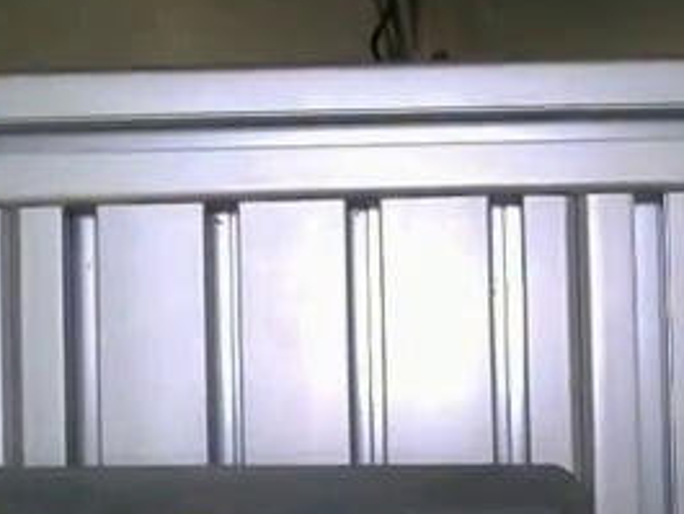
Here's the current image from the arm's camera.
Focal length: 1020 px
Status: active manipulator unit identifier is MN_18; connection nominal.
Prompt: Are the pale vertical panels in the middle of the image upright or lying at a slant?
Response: Upright

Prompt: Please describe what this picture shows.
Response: The picture shows a close view of a shiny, silver-coloured structure with vertical panels and grooves beneath a horizontal rail, with a dark grey edge at the bottom and some dark cables at the top.

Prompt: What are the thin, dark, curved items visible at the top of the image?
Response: Cables, by their appearance

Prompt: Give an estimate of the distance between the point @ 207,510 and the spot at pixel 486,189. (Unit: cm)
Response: Approximately 11.6 centimeters.

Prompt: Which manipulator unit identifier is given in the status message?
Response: The manipulator unit identifier given is MN_18.

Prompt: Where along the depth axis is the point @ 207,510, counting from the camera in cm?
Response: The camera is 27.2 centimeters from the point @ 207,510.

